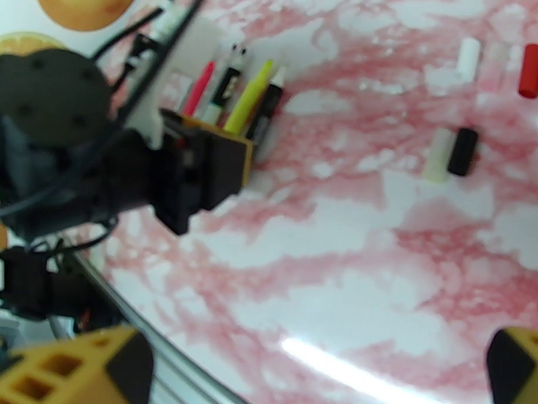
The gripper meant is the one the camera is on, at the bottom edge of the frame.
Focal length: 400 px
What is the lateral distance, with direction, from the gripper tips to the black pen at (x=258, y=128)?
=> Left by 2.3 in.
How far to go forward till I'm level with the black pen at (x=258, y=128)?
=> 10.6 in.
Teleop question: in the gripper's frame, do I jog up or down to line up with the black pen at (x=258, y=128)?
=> Down.
